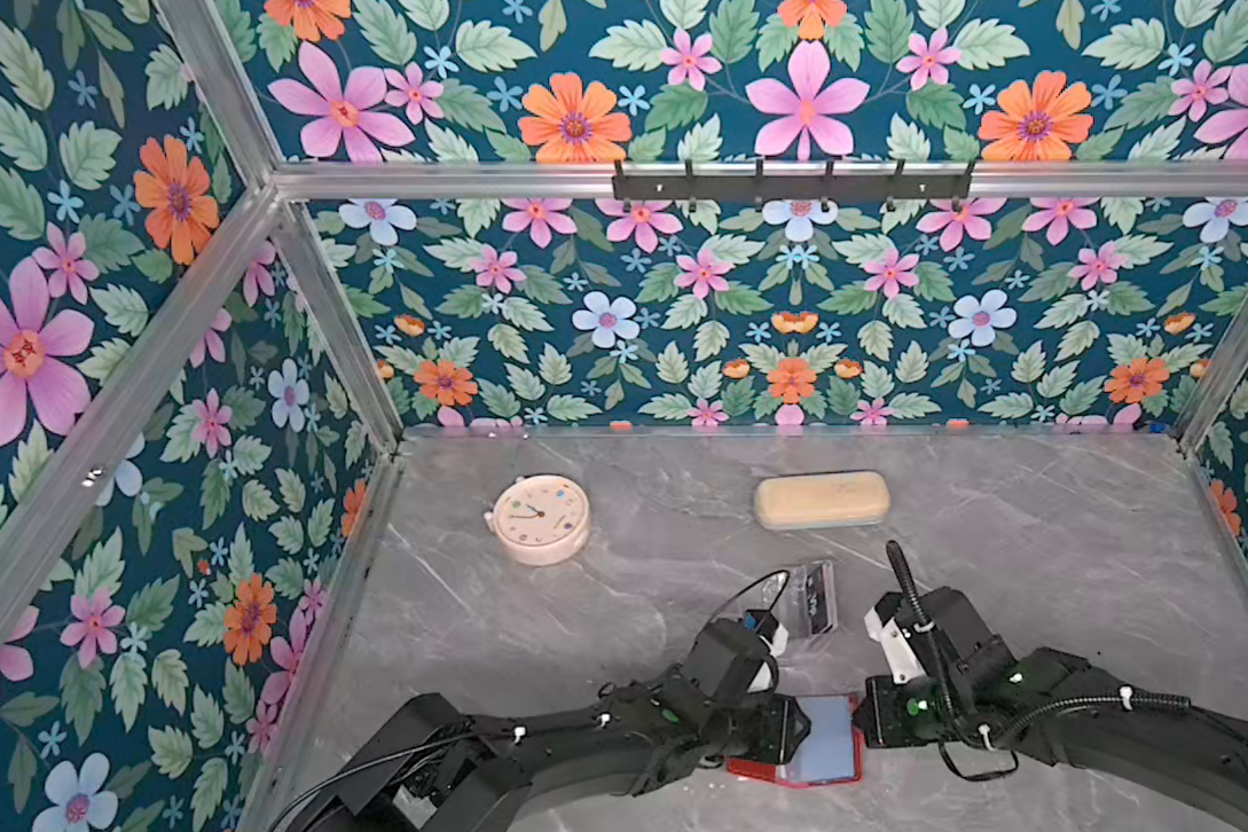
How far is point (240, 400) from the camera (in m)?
0.942
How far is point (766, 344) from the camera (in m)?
1.158
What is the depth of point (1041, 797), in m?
0.896
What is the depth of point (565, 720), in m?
0.589
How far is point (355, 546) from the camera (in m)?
1.170
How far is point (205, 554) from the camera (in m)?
0.886
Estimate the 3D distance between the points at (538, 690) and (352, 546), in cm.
39.3
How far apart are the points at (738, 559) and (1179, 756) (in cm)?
64.3
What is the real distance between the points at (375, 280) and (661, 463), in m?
0.439
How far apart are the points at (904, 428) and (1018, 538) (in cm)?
25.3
